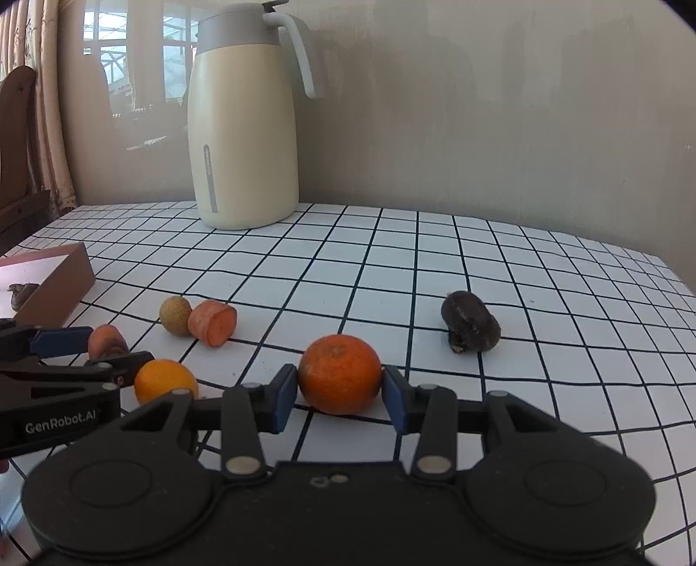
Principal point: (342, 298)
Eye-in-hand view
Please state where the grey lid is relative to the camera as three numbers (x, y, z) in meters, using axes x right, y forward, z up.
(-0.105, 0.241, 0.279)
